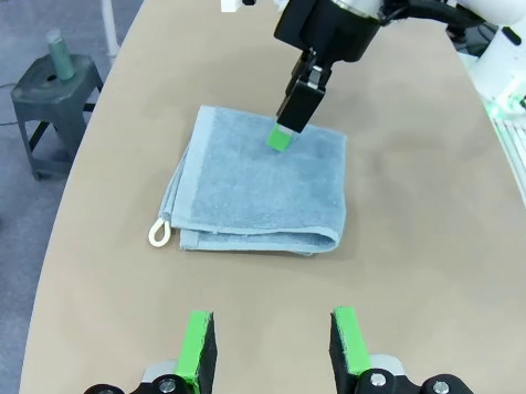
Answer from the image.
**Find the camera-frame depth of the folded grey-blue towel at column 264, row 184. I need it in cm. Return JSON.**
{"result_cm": 44.9}

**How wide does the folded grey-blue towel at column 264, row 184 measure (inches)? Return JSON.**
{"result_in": 7.7}

